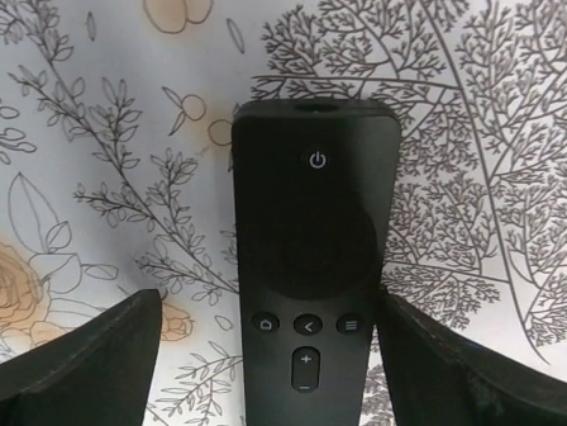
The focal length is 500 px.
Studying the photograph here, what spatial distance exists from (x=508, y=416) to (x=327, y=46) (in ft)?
0.269

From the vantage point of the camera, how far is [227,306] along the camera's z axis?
0.498ft

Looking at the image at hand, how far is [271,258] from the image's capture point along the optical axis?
12.5 cm

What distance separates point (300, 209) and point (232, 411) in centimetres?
9.7

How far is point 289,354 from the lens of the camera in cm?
14.3

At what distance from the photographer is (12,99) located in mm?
121

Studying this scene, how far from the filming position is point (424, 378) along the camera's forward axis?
0.107m

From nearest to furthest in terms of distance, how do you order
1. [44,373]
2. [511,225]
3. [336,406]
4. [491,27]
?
[44,373] < [491,27] < [511,225] < [336,406]

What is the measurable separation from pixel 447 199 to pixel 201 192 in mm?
65

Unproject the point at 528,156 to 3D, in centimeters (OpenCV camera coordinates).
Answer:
(6.1, -1.4, 12.5)

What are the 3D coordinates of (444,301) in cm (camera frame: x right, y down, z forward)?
(4.8, 2.7, 14.9)

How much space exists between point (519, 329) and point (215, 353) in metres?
0.097

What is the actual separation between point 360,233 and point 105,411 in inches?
2.79

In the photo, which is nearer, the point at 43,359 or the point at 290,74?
the point at 43,359

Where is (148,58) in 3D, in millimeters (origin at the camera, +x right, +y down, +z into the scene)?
(-31, -35, 115)

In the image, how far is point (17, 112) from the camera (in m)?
0.122

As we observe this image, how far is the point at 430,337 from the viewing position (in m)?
0.105

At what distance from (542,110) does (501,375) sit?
6.7cm

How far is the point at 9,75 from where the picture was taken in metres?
0.118

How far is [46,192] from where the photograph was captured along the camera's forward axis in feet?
0.438

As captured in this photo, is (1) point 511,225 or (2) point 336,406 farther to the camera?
(2) point 336,406

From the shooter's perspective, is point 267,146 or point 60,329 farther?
point 60,329

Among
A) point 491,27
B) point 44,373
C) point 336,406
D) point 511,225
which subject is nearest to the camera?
point 44,373
